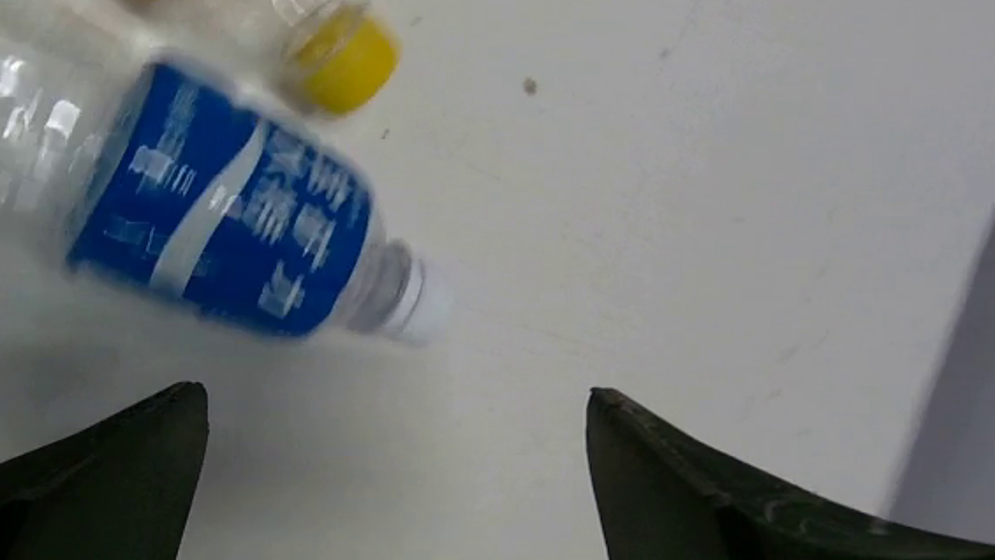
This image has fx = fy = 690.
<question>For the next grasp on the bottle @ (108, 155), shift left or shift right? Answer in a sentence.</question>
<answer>Measured against the claw, the bottle @ (108, 155) lies left.</answer>
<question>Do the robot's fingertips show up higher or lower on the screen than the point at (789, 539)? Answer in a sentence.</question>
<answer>The robot's fingertips are higher in the frame.</answer>
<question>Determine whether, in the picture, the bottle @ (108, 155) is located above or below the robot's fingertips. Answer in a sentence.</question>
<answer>In the picture, the bottle @ (108, 155) is above the robot's fingertips.</answer>
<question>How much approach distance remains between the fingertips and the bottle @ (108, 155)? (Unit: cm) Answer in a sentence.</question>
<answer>The approach depth from the fingertips to the bottle @ (108, 155) is about 5.9cm.</answer>
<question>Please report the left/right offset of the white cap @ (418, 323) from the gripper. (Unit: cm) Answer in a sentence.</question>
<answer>To be in line with the white cap @ (418, 323), the fingertips should slide 0.5cm right.</answer>
